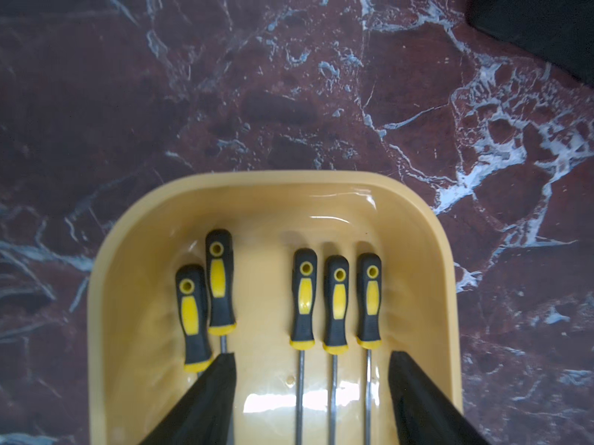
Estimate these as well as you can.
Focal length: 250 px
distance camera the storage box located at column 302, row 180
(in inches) Estimated at 4.5 inches.
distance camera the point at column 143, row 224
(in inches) Estimated at 4.4 inches.
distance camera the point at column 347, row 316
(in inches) Estimated at 7.1 inches.
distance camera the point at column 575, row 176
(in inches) Estimated at 8.2 inches.
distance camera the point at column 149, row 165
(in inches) Estimated at 6.7 inches.
